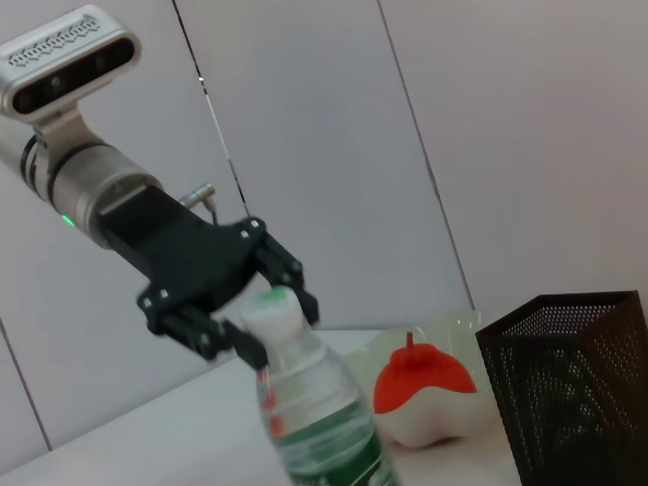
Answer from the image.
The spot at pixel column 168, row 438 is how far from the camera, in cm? 77.3
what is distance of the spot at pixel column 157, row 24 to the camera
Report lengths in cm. 103.6
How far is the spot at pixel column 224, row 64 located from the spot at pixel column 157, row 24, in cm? 12.5
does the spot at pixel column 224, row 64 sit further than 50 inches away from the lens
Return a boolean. False
